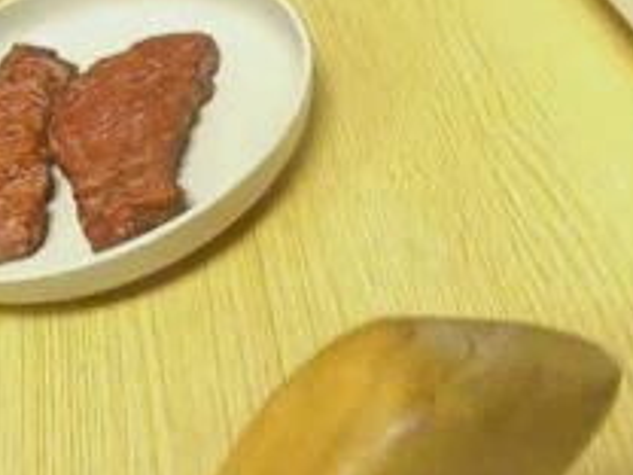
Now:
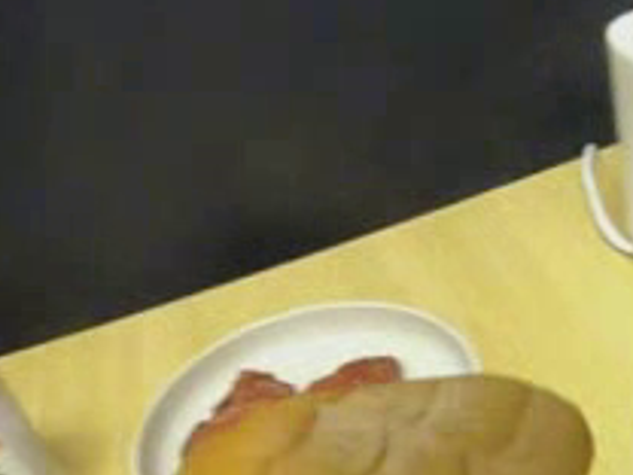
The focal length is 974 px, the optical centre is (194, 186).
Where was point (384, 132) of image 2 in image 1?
out of view
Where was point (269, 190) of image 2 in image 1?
out of view
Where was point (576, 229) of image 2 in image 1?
out of view
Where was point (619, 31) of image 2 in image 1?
out of view
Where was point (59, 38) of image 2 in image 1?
out of view
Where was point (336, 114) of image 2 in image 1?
out of view
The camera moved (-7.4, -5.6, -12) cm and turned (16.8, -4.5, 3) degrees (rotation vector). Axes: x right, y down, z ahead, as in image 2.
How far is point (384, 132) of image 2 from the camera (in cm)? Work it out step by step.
Match in image 1: out of view, so can't triangulate
Estimated depth: about 66.4 cm
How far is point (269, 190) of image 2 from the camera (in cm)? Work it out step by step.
Match in image 1: out of view, so can't triangulate
Estimated depth: about 68.0 cm
